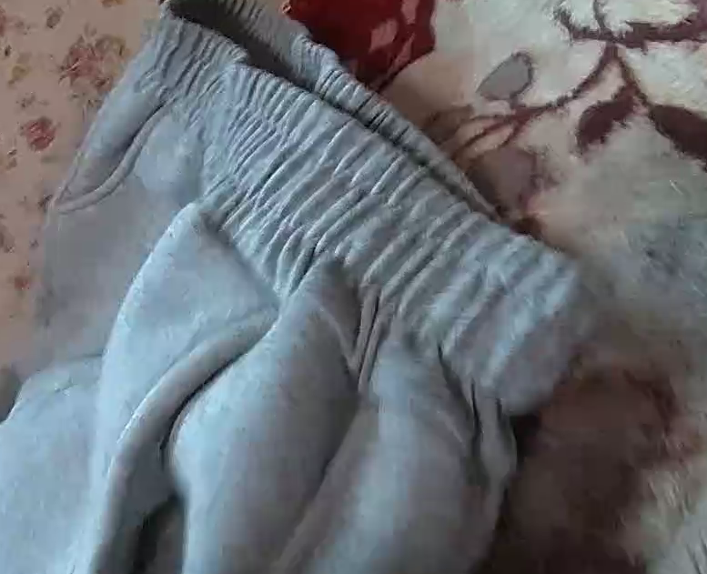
Is it the bunched pants at [248, 508] or the ribbed waistband at [367, 207] that's closer to the camera?
bunched pants
Distance of the bunched pants at [248, 508] relative to the ribbed waistband at [367, 207] (cm)?
7.4
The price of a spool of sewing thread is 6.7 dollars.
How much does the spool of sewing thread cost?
The spool of sewing thread costs 6.7 dollars.
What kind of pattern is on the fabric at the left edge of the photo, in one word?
Floral
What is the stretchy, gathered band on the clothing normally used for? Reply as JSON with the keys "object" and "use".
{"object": "elastic band", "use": "holding the garment up around the waist"}
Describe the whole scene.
A pair of soft, pale grey-blue pants with a gathered elastic waist lies loosely crumpled. Beneath and beside it is a fuzzy cream fabric with dark red leaves and stems, and another fabric with small reddish flowers shows at the left.
